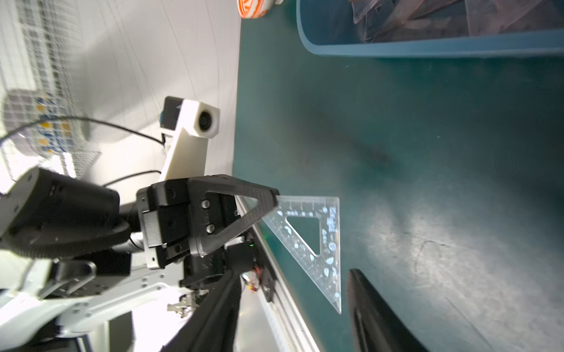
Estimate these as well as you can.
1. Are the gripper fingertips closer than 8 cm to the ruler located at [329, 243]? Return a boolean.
True
